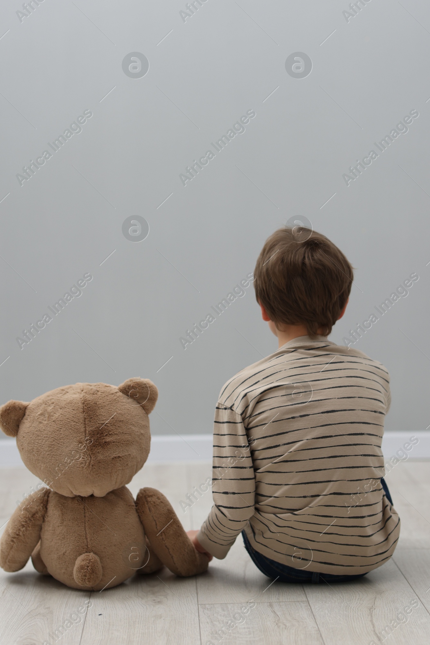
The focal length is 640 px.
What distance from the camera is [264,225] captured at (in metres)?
2.20

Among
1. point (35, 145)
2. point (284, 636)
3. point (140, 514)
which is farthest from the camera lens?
point (35, 145)

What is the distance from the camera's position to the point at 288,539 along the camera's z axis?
1.14m

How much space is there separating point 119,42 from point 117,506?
5.15ft

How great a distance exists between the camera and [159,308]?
86.7 inches

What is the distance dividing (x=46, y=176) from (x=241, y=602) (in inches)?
60.2

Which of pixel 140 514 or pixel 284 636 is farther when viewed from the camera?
pixel 140 514

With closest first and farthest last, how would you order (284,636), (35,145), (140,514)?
(284,636)
(140,514)
(35,145)

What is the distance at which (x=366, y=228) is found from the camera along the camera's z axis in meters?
2.22

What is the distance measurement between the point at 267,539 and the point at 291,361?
33cm

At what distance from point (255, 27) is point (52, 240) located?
0.99 m

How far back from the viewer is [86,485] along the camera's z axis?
1.14 meters

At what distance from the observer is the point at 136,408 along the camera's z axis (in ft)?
3.95

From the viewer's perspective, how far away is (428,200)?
2222mm

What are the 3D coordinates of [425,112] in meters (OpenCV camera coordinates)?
(0.73, -0.72, 2.20)

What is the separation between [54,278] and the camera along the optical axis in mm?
2171

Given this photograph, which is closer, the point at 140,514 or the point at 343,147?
the point at 140,514

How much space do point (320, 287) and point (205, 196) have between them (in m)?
1.12

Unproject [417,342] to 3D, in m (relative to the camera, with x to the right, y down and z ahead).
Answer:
(0.72, 0.07, 2.26)

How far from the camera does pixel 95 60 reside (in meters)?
2.12

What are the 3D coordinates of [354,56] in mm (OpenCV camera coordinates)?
(475, -902, 2162)

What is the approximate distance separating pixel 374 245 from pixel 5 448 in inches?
56.8

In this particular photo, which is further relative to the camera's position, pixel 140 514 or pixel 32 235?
pixel 32 235
